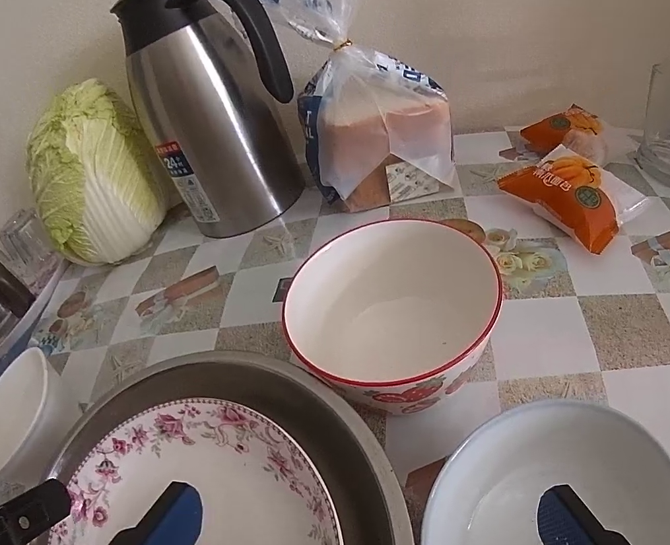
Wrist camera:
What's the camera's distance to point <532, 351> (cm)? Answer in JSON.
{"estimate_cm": 21.8}
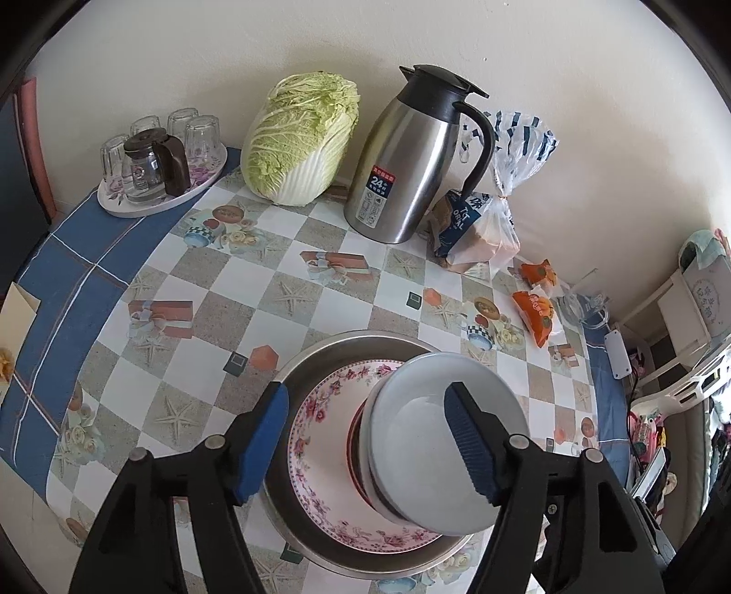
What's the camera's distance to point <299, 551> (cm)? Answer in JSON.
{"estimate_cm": 14.4}
